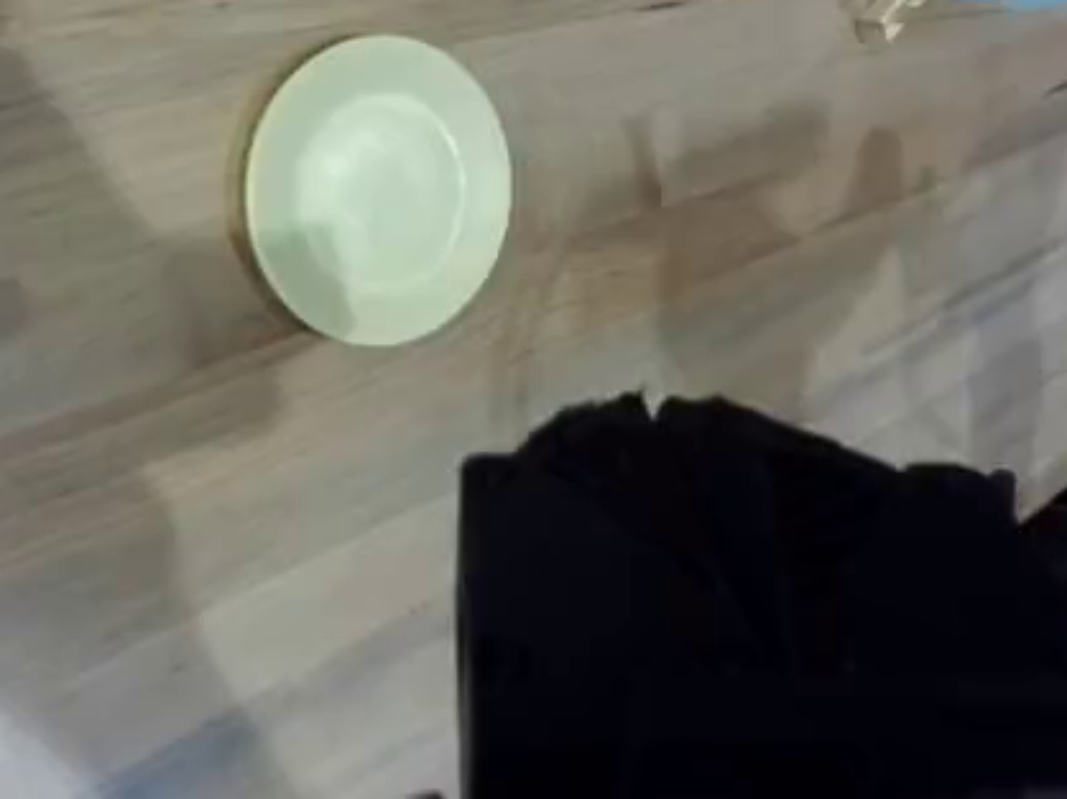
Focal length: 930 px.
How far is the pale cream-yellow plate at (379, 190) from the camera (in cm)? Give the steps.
Actual size ~ 11.4 cm
Edge pixels: (372, 34), (372, 345)
Apparent size = 345 - 34 = 311 px
Depth = focal length * actual size / apparent size = 930 * 11.4 / 311 = 34.1 cm
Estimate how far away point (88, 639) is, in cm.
32.5
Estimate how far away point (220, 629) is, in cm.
35.4
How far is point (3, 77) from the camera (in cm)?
27.6
